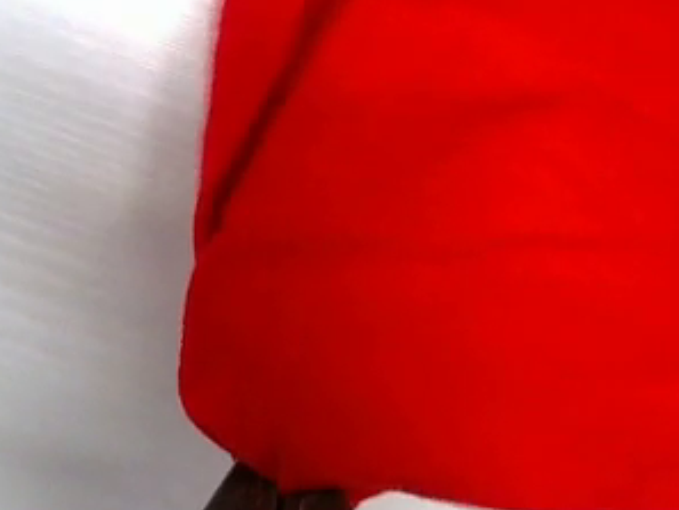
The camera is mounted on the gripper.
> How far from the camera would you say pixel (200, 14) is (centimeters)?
15.8 centimetres
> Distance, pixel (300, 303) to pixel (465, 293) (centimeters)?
3.1 centimetres
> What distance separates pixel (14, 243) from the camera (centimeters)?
16.4 centimetres
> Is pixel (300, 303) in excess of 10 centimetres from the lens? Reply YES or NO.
YES
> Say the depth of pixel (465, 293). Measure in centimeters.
17.2 centimetres
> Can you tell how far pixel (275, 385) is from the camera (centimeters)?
17.1 centimetres
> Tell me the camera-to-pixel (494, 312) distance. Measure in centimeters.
17.3 centimetres
